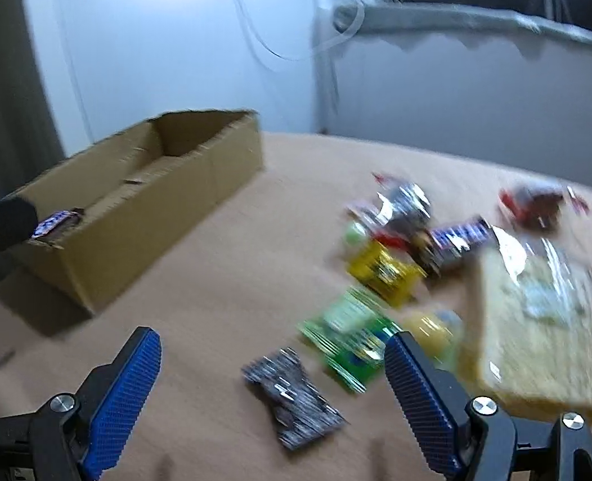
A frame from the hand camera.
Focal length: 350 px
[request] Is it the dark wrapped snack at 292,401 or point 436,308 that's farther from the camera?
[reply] point 436,308
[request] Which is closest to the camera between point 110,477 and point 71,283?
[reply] point 110,477
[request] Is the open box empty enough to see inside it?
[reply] Yes, part of the box's inside is visible.
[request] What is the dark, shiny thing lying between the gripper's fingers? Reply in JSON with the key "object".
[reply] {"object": "small wrapped candy or snack"}
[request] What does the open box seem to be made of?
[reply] It seems to be made of brown cardboard.
